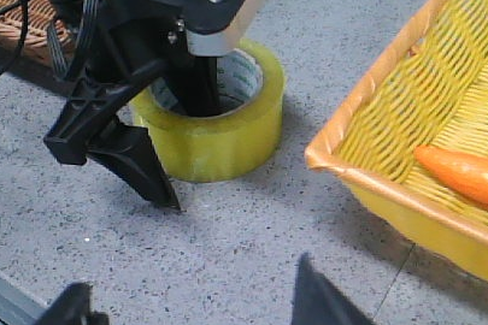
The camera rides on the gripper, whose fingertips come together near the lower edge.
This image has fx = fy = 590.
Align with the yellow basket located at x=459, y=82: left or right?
Right, no doubt.
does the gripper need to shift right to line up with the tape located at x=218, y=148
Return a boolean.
True
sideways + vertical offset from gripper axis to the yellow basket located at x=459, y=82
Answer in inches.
It's 7.7 in to the right and 1.1 in down.
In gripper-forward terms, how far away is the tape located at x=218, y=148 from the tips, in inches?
Approx. 10.7 in.
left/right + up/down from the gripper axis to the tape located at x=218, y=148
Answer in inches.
In the tool frame, pointing the fingers straight at the tape located at x=218, y=148 calls for a shift of 0.7 in to the right and 2.4 in down.
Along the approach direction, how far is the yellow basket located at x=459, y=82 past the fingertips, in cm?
It's 33.0 cm.
